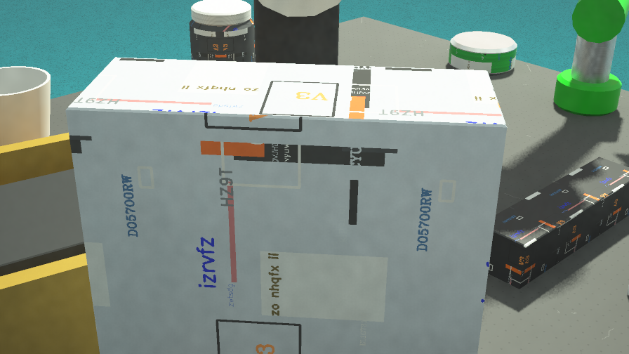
closer one? the can @ column 483, row 52 / the spot at pixel column 376, row 83 the spot at pixel column 376, row 83
Find out if the spot at pixel column 595, row 99 is farther than 200 centimetres from the camera no
Assess if the box @ column 558, row 221 is at a larger distance from the camera than the jar @ column 222, row 31. no
Check whether the distance from the camera to the spot at pixel column 250, row 215 is below 70 centimetres. yes
Need to know how much deeper the spot at pixel column 243, row 40 is than the spot at pixel column 541, row 156. approx. 13.1 centimetres
Please tell me the depth of the spot at pixel column 99, row 97 as seen from the camera. approx. 31.6 centimetres
